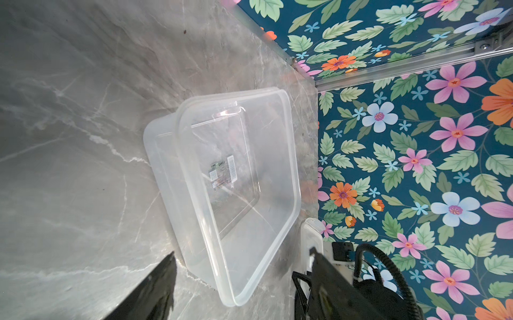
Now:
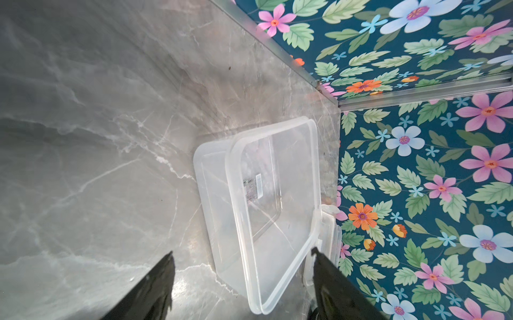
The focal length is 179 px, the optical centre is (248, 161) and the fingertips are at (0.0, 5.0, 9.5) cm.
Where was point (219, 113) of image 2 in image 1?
[175, 84]
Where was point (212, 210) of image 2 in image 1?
[175, 198]
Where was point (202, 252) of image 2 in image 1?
[167, 247]
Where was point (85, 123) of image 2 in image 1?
out of view
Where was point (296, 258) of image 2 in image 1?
[275, 241]
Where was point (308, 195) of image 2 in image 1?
[287, 175]
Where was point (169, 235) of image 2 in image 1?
[118, 230]
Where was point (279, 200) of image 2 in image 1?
[257, 183]
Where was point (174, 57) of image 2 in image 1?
[104, 9]
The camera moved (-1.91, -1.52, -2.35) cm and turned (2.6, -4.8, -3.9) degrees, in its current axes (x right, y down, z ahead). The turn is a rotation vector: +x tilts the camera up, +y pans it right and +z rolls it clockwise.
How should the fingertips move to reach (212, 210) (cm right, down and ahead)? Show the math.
Match in image 1: (175, 198)
Lens distortion: small
With the camera's turn undone = (175, 198) rotated by (-2.6, 4.8, 3.9) degrees = (189, 201)
Parallax in x = 189 − 212 = -23 px
Pixels from centre = 189 − 248 = -59 px
Depth = (focal length × move right − pixels from centre × move ahead) / parallax = (179 × (-1.91) − (-59) × (-2.35)) / (-23) = (-341.89 − 138.65) / (-23) = -480.54 / (-23) = 20.9 cm
Right of the camera ≈ -4.1 cm
Down from the camera ≈ 5.4 cm
Offset = (right, down, depth) − fingertips = (-4.1, 5.4, 20.9) − (0.0, 5.0, 9.5) = (-4.1, 0.4, 11.4) cm
Between the fingers? no
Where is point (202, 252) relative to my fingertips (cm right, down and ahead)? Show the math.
Match in image 1: (167, 247)
Lens distortion: small
With the camera's turn undone = (167, 247) rotated by (-2.6, 4.8, 3.9) degrees = (177, 249)
Parallax in x = 177 − 202 = -25 px
Pixels from centre = 177 − 248 = -71 px
Depth = (focal length × move right − pixels from centre × move ahead) / parallax = (179 × (-1.91) − (-71) × (-2.35)) / (-25) = (-341.89 − 166.85) / (-25) = -508.74 / (-25) = 20.3 cm
Right of the camera ≈ -5.2 cm
Down from the camera ≈ 9.8 cm
Offset = (right, down, depth) − fingertips = (-5.2, 9.8, 20.3) − (0.0, 5.0, 9.5) = (-5.2, 4.8, 10.8) cm
Between the fingers? no
